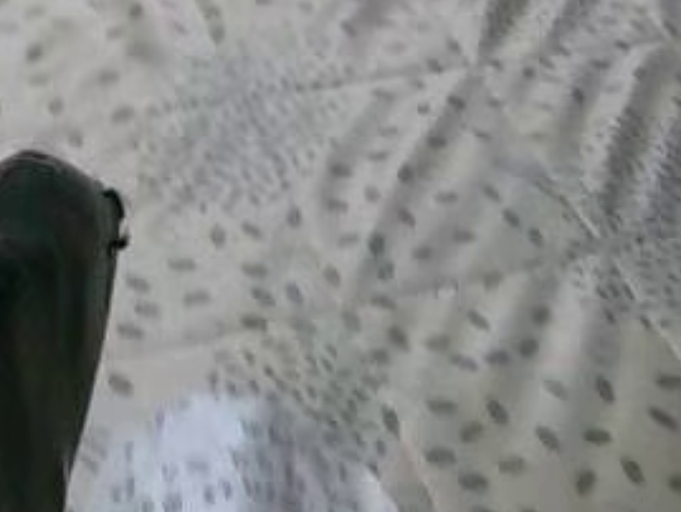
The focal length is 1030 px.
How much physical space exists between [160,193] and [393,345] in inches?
3.76

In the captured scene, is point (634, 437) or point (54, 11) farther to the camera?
point (54, 11)

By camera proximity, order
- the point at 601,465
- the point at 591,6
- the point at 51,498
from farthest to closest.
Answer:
the point at 591,6 → the point at 601,465 → the point at 51,498

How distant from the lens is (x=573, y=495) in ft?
0.972

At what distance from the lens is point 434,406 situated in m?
0.310

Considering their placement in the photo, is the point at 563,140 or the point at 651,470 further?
the point at 563,140

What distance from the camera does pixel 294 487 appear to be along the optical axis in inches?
10.13

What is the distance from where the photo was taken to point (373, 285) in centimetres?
33.6

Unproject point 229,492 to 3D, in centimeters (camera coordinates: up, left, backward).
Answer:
(-5.5, 2.6, -24.4)

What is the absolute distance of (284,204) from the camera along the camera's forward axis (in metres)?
0.353

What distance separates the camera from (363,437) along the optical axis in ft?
0.987

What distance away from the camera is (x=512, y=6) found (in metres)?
0.446

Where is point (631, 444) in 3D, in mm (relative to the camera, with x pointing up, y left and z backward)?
(-57, -88, -310)

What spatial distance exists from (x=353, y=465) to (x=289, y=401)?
2.9 cm

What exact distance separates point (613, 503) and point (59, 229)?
0.245 m

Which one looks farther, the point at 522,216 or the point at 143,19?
the point at 143,19

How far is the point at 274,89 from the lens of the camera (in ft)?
1.279

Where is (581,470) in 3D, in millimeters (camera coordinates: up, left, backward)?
(-62, -70, -302)

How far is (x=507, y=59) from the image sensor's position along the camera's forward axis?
42.2 centimetres

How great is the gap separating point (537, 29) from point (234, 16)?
0.432ft

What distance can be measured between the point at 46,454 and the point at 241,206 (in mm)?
268

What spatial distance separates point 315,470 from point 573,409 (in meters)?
0.090

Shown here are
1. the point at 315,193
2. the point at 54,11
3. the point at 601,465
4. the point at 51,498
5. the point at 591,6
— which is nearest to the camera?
the point at 51,498
